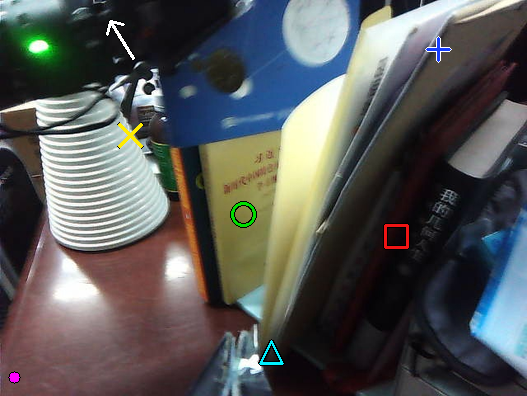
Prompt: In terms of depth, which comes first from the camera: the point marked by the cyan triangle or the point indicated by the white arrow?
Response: The point indicated by the white arrow.

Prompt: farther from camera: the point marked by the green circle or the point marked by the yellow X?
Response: The point marked by the yellow X.

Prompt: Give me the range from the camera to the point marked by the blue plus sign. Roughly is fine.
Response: About 14 cm.

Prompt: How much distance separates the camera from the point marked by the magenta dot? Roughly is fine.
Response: About 37 cm.

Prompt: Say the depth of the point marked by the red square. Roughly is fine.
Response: About 26 cm.

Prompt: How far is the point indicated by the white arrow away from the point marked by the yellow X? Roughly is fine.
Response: About 32 cm.

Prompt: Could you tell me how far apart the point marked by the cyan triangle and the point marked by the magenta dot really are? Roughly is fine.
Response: About 26 cm.

